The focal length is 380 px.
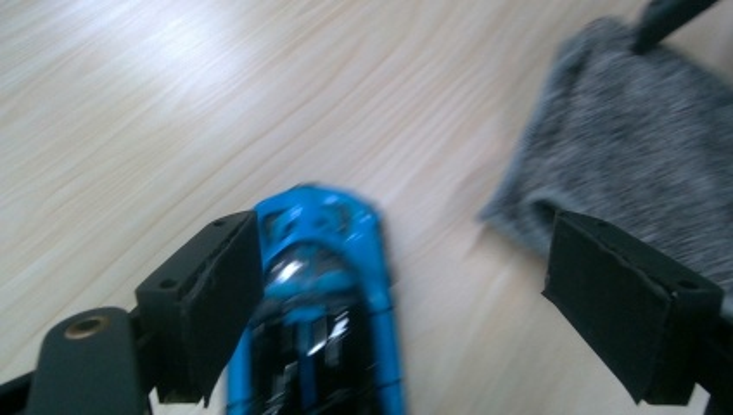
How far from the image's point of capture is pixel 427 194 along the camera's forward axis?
0.188m

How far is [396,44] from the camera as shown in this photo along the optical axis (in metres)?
0.234

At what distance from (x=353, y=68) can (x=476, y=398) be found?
0.185 metres

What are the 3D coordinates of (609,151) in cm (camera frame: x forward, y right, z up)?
(15.9, 10.4, 2.4)

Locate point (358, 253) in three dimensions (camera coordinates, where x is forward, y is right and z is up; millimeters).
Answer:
(150, -3, -18)

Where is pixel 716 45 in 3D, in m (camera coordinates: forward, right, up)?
(0.232, 0.217, 0.101)

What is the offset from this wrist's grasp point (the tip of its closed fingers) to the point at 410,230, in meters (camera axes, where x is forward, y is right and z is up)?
(0.066, 0.011, -0.004)

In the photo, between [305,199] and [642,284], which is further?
[305,199]

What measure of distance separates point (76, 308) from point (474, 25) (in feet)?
0.877

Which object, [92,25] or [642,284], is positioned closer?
[642,284]

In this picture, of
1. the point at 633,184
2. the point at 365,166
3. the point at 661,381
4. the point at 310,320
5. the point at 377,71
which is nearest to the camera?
the point at 661,381

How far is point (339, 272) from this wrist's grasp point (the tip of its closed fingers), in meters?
0.041

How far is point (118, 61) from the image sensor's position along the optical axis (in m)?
0.228

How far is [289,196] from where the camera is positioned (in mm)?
164

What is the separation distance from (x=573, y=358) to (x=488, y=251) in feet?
0.180

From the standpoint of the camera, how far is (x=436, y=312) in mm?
162

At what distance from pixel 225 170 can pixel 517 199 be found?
142 mm

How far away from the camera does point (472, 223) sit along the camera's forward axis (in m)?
0.181

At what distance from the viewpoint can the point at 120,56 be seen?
230mm

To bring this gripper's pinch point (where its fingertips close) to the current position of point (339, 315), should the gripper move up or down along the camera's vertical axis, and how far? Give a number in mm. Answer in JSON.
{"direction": "down", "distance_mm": 31}

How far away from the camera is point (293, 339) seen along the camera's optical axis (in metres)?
0.127

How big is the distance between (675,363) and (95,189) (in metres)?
0.230

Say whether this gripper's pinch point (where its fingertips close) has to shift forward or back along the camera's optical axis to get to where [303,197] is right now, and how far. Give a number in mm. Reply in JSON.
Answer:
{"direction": "forward", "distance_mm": 50}

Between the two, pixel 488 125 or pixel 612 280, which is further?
pixel 488 125

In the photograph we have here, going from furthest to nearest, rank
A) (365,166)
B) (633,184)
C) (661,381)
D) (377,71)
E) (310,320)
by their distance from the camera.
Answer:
1. (377,71)
2. (365,166)
3. (633,184)
4. (310,320)
5. (661,381)

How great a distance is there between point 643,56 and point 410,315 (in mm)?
162

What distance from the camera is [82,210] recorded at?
184 millimetres
